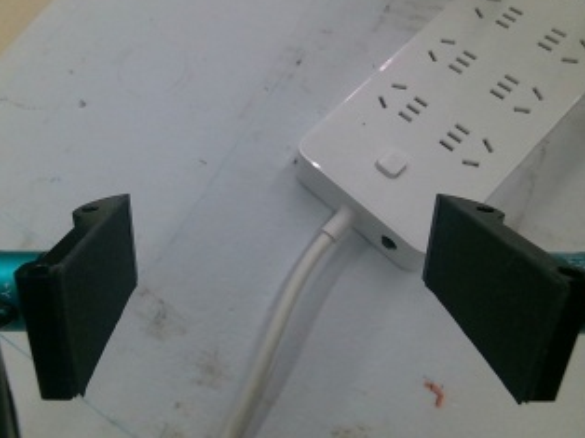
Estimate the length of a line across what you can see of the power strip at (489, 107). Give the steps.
Actual span ≈ 8.9 cm
Opposite edges: (417, 33), (530, 149)
Apparent span = √((530 - 417)² + (149 - 33)²) = 162 px
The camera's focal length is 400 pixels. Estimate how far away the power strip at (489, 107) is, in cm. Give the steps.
Depth = focal length · actual span / apparent span = 400 · 8.9 / 162 = 22.0 cm
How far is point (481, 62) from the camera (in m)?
0.216
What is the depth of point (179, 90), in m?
0.271
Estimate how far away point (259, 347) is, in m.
0.197
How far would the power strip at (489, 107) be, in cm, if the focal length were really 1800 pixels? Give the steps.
Depth = focal length · actual span / apparent span = 1800 · 8.9 / 162 = 98.9 cm
